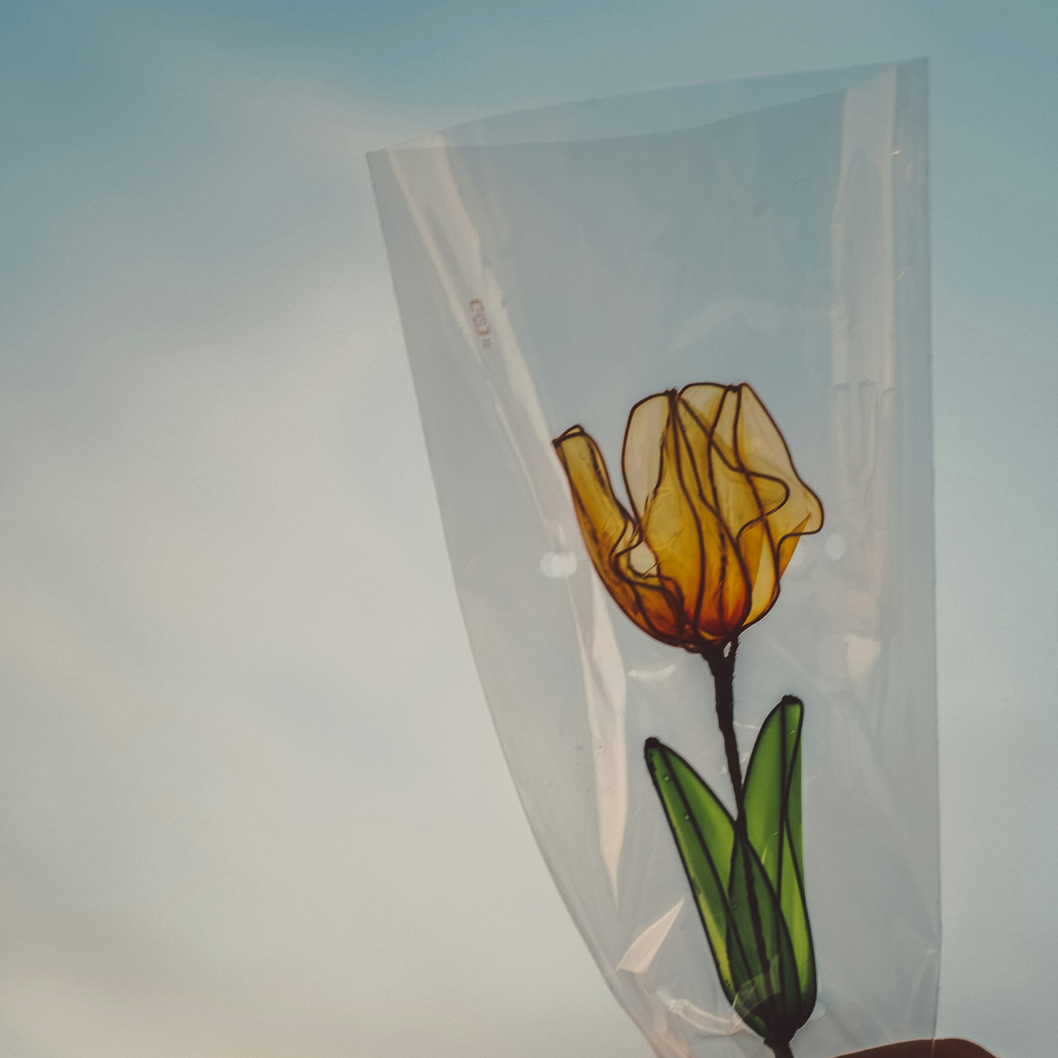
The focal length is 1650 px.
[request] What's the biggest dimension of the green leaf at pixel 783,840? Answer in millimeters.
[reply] It measures roughly 71 millimetres.
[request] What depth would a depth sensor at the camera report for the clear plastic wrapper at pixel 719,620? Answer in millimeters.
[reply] Around 364 millimetres.
